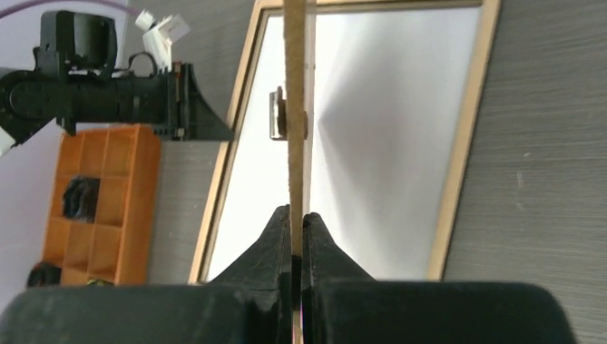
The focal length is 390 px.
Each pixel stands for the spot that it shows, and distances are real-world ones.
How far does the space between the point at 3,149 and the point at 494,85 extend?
49.1cm

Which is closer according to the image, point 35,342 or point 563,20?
point 35,342

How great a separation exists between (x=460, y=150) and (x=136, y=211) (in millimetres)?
505

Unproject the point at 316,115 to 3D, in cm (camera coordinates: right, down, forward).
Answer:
(1.7, -7.4, 51.7)

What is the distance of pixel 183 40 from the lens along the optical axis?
69.4 centimetres

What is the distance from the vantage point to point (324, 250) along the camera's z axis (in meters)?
0.100

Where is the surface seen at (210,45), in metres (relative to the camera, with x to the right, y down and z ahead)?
(-0.154, -0.209, 0.651)

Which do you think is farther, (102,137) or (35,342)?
(102,137)

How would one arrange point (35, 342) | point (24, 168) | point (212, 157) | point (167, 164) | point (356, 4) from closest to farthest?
1. point (35, 342)
2. point (356, 4)
3. point (212, 157)
4. point (167, 164)
5. point (24, 168)

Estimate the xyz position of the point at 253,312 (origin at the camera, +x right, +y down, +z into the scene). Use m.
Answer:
(-0.005, 0.015, 0.041)

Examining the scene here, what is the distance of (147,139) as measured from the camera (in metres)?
0.663

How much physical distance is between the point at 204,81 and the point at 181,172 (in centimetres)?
15.5

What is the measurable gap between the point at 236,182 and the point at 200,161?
0.089 metres

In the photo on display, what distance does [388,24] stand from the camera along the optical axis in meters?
0.476

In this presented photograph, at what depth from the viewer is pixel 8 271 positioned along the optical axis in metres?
0.715

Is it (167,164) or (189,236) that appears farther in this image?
(167,164)

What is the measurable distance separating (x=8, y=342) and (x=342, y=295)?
0.091ft

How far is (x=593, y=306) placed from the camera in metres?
0.333

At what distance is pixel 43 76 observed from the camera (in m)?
0.391

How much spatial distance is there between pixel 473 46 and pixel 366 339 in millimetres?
452

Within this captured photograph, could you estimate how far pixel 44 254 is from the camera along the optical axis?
0.762 m

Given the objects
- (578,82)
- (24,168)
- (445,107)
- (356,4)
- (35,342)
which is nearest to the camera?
(35,342)

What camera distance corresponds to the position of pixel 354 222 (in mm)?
467
